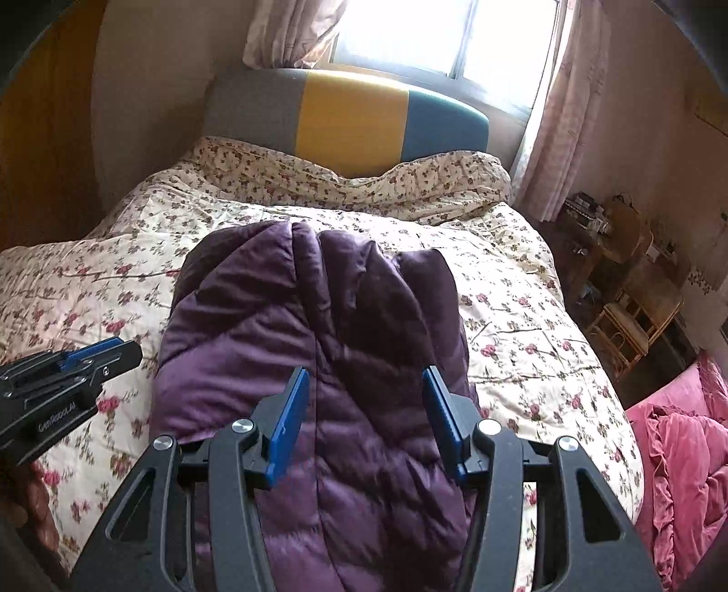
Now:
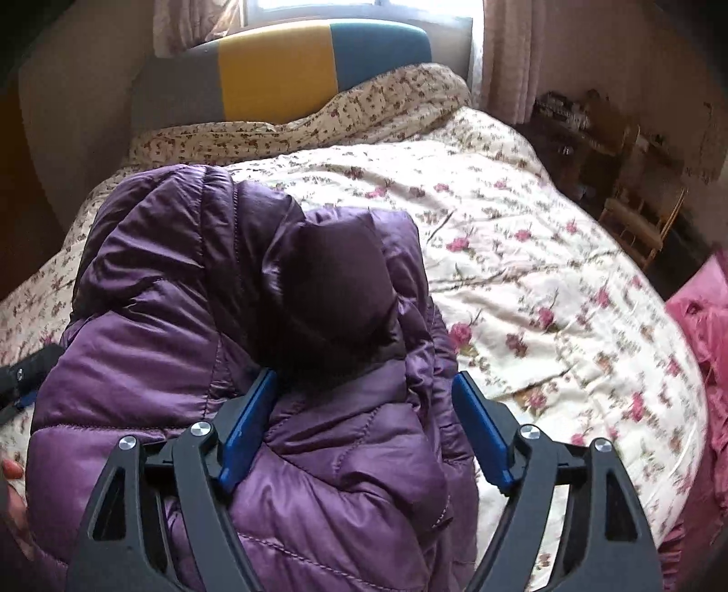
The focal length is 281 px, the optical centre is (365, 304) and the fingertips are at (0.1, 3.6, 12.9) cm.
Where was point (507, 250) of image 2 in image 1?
[519, 359]
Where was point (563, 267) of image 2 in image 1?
[553, 376]
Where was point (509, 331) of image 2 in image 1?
[510, 416]
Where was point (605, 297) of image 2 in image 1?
[577, 401]
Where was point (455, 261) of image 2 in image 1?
[485, 363]
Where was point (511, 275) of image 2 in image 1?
[518, 379]
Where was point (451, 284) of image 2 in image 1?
[481, 380]
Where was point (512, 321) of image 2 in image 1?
[513, 410]
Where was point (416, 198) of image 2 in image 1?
[464, 305]
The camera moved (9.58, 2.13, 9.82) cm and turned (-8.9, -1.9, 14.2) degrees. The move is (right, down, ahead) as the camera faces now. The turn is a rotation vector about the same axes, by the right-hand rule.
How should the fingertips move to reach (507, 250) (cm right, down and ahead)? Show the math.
Same point in image 1: (519, 359)
Lens distortion: too large to triangulate
Depth ≈ 25.2 cm
Right of the camera ≈ 14.3 cm
Down from the camera ≈ -5.4 cm
From the fingertips = (right, down, depth) - fingertips = (14.3, -5.4, 25.2) - (0.1, 3.6, 12.9) = (14.2, -9.0, 12.3) cm
Between the fingers? no
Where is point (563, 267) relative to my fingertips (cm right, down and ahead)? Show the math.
Same point in image 1: (553, 376)
Lens distortion: too large to triangulate
Depth ≈ 23.8 cm
Right of the camera ≈ 20.8 cm
Down from the camera ≈ -3.9 cm
From the fingertips = (right, down, depth) - fingertips = (20.8, -3.9, 23.8) - (0.1, 3.6, 12.9) = (20.7, -7.5, 10.9) cm
Between the fingers? no
